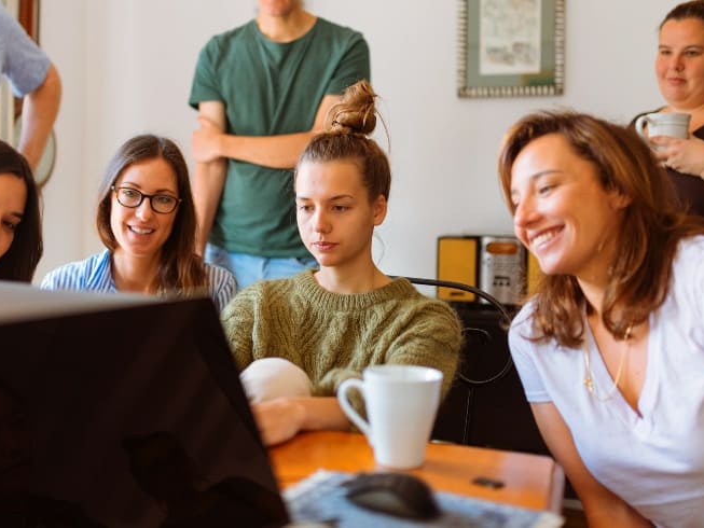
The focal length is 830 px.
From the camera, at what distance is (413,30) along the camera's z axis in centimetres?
316

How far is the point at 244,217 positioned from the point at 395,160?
0.94 metres

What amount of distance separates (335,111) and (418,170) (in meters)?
1.46

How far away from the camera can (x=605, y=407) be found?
4.02ft

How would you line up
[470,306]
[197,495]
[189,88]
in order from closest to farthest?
1. [197,495]
2. [470,306]
3. [189,88]

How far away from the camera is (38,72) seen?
2367 mm

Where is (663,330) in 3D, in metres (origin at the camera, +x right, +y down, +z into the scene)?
(0.44, 0.09, 1.19)

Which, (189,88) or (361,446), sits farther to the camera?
(189,88)

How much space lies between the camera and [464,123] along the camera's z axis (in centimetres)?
312

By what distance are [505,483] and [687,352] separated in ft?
1.45

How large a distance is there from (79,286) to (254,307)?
0.57 meters

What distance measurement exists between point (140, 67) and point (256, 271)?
1494 mm

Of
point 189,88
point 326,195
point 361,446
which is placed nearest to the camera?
point 361,446

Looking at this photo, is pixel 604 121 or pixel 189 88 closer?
pixel 604 121

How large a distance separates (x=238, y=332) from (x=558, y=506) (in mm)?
771

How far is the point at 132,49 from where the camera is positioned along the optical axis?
3465 mm

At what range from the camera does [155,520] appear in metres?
0.70

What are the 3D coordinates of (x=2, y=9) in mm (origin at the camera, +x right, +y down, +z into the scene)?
(-971, -709, 2257)

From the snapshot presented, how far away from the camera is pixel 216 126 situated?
8.07ft

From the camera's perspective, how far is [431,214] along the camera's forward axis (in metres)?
3.16

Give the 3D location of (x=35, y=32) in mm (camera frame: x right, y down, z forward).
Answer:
(-1223, -893, 3139)

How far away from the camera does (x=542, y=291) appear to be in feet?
4.47
